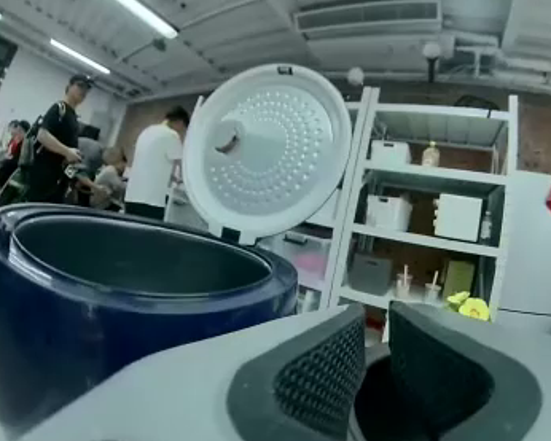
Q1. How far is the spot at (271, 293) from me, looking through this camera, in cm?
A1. Approx. 16.5 cm

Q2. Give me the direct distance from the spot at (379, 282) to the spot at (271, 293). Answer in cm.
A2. Approx. 138.2 cm

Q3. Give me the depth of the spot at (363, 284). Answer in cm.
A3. Approx. 141.8 cm

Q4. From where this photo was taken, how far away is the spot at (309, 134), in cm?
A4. Approx. 32.8 cm

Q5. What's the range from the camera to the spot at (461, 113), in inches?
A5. Approx. 41.8 in

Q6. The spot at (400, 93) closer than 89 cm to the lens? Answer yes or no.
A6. No

